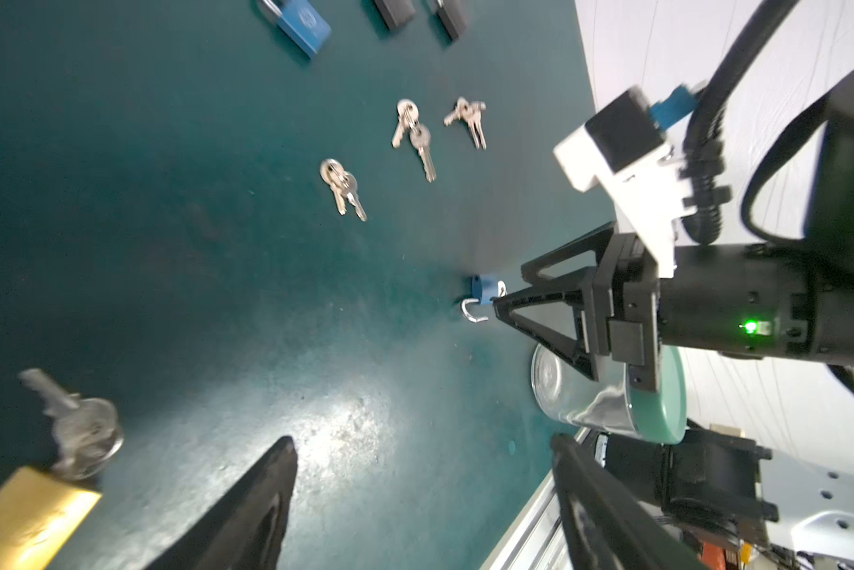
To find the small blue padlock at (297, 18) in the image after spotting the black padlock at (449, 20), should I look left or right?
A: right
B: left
B
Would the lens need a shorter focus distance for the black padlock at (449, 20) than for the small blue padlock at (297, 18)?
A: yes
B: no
B
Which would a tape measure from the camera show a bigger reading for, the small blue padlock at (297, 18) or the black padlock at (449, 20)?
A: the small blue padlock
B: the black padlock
B
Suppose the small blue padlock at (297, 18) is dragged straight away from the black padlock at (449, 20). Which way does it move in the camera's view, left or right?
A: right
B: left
B
